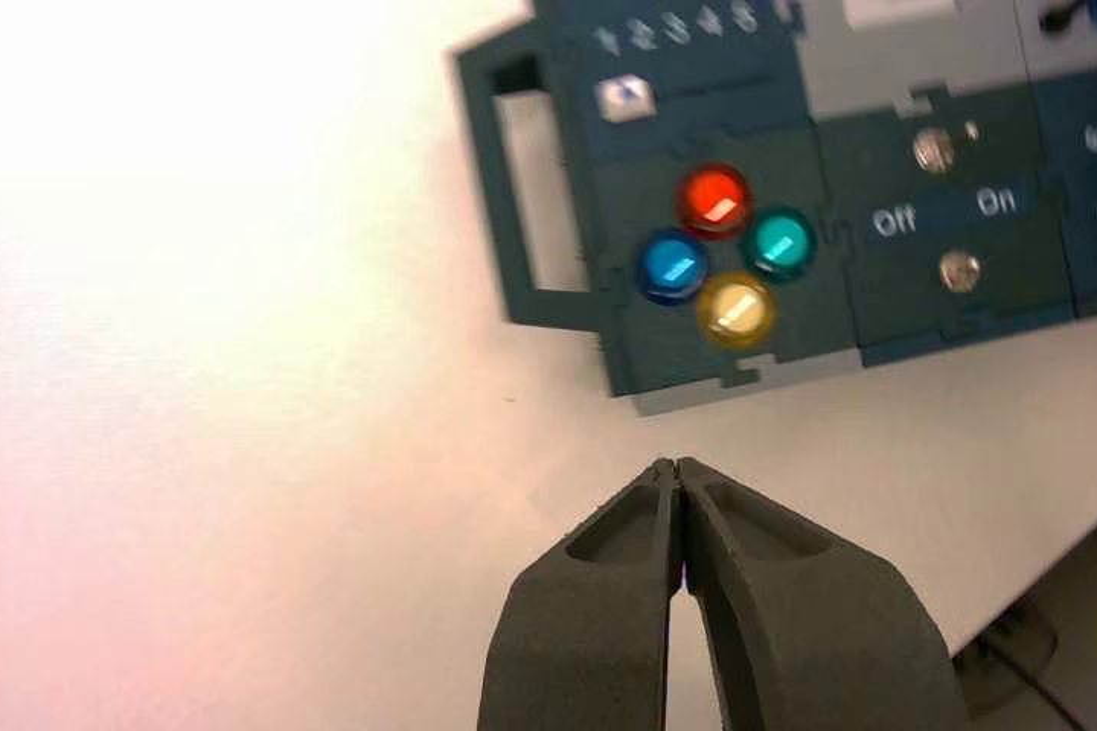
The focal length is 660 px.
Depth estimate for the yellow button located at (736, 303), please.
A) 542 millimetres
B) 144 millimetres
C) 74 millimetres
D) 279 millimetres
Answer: D
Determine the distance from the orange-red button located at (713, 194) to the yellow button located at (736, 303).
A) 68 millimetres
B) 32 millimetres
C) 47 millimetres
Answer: C
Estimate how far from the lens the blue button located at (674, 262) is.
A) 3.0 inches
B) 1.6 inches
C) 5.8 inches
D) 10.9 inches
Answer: D
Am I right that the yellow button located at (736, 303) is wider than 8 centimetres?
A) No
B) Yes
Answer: A
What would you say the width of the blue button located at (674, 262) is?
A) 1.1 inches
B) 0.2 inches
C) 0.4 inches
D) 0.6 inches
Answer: A
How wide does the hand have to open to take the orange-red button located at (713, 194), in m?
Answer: 0.030 metres
